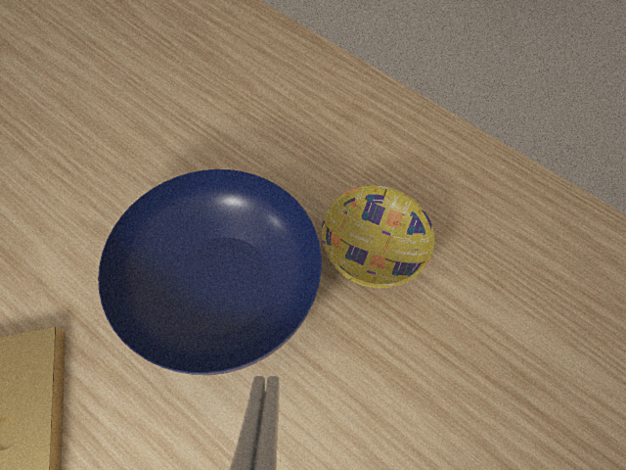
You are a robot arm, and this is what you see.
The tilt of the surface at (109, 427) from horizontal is 0°.
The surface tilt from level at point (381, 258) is 0°.
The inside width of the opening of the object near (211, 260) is 20 cm.
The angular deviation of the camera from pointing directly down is 27°.
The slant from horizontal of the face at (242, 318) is 0°.
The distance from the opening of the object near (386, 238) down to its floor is 3 cm.
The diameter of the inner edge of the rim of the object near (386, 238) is 11 cm.
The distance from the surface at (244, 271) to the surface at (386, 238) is 16 cm.
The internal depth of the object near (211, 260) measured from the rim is 6 cm.
